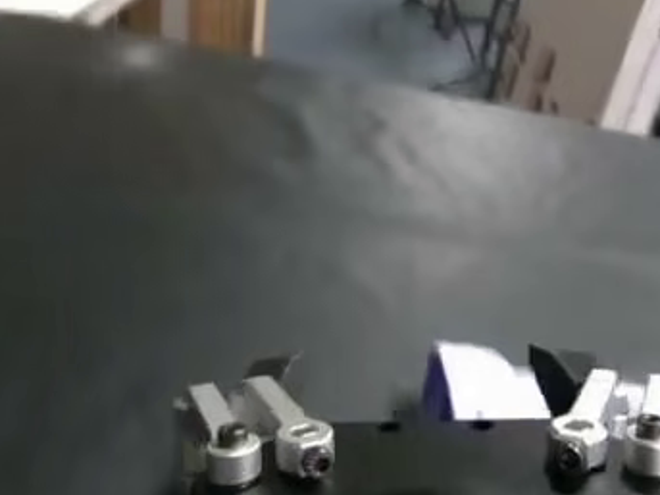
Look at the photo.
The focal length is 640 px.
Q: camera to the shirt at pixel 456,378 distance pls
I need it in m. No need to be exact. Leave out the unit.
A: 0.23
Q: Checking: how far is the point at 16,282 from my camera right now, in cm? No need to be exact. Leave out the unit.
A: 28
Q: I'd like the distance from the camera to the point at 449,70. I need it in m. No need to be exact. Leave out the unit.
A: 2.84
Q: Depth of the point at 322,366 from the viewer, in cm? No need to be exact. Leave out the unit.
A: 27
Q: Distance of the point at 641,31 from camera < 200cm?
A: yes
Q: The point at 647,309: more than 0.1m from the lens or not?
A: yes
